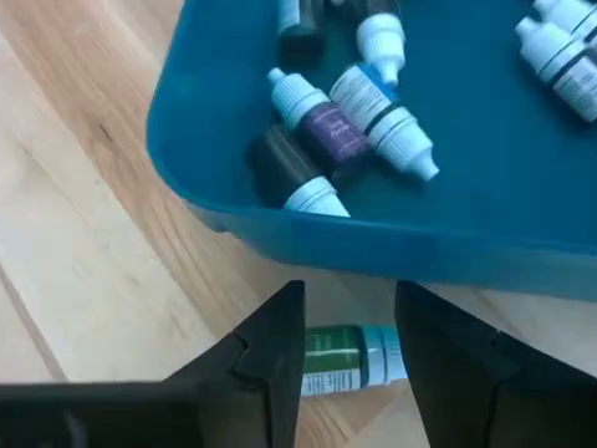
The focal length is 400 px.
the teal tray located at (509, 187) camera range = 0.15 m
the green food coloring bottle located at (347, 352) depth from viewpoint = 0.11 m
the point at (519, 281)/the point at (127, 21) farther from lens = the point at (127, 21)
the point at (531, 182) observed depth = 0.15 m
